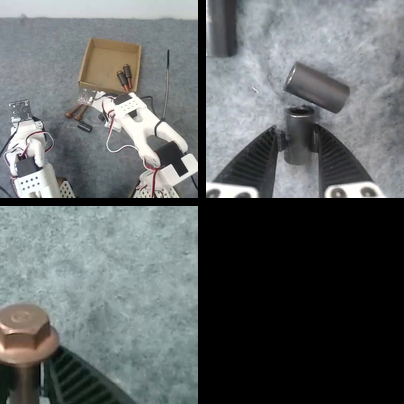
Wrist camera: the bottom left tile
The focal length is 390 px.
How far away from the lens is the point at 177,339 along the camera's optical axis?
17.0cm

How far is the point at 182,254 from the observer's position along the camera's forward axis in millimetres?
187

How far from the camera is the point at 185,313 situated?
0.17m

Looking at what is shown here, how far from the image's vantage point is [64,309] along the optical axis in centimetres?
17.4

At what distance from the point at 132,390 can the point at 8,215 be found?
0.347ft

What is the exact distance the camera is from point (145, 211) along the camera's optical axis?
197mm

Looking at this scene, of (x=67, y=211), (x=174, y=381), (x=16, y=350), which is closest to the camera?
(x=16, y=350)

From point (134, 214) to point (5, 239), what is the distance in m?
0.07

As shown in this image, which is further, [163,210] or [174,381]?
[163,210]

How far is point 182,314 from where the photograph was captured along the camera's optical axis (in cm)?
17.5

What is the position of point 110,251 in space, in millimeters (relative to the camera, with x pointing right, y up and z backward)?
(6, 26, -187)

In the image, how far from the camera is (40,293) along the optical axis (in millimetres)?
177

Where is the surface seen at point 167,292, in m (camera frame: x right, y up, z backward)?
(0.031, 0.006, -0.179)

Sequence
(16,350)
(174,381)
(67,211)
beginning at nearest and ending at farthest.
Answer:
(16,350) → (174,381) → (67,211)

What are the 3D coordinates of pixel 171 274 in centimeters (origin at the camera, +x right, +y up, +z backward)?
(3.3, 1.4, -18.3)

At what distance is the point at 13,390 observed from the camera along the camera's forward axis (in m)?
0.11

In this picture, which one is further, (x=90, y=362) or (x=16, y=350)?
(x=90, y=362)

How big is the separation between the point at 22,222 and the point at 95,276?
0.158 ft

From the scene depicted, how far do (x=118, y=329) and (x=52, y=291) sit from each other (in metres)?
0.04

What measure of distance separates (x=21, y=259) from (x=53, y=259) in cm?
1.6

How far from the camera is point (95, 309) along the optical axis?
174mm

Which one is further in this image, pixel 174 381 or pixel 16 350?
pixel 174 381

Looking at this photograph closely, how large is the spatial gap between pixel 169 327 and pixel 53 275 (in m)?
0.06
